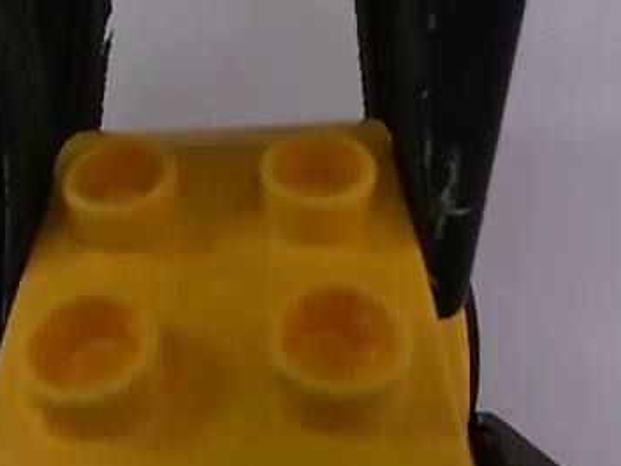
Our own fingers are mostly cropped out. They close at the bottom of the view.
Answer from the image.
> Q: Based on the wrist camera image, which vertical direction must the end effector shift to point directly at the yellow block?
up
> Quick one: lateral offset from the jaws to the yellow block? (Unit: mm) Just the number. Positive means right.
-2
